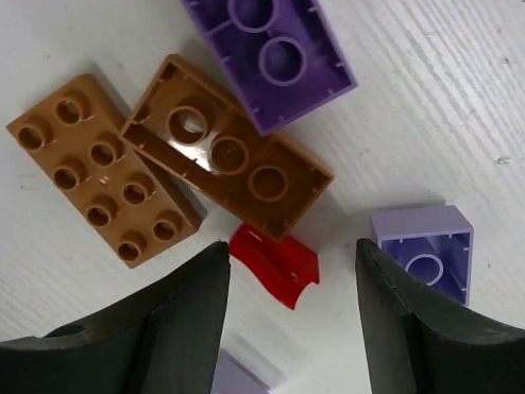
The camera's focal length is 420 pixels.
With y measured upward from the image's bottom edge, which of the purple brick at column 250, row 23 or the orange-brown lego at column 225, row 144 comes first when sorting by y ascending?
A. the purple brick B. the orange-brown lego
B
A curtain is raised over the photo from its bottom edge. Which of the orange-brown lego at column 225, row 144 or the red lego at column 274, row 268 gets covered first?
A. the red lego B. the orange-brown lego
A
